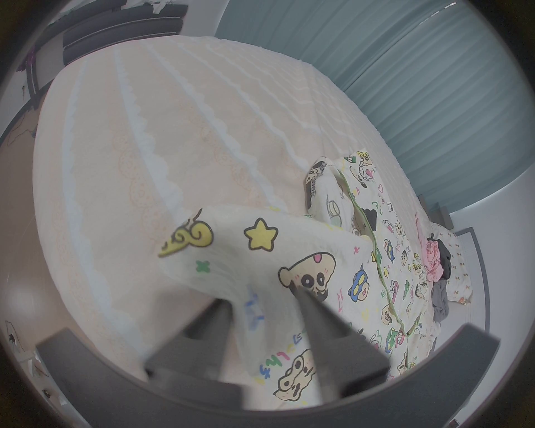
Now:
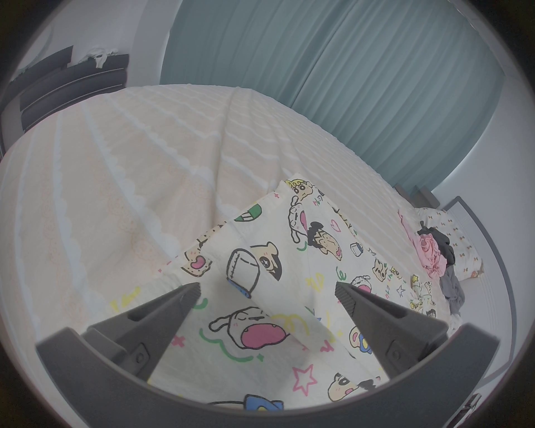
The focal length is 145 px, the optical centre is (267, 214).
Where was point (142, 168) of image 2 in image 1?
[271, 110]
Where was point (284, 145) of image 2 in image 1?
[347, 127]
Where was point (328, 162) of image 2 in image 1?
[373, 152]
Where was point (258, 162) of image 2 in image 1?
[335, 134]
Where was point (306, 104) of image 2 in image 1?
[359, 93]
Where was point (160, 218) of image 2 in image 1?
[295, 146]
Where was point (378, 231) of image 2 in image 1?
[399, 215]
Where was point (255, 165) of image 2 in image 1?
[334, 136]
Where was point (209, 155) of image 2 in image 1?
[313, 119]
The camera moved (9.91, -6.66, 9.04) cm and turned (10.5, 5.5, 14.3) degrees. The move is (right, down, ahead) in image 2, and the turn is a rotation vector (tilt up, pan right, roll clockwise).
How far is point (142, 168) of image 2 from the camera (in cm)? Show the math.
Match in image 1: (271, 110)
Lens distortion: too large to triangulate
Depth by eye ~ 13.4 cm
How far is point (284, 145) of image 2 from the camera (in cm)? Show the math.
Match in image 1: (347, 127)
Lens distortion: too large to triangulate
Depth by eye ~ 34.0 cm
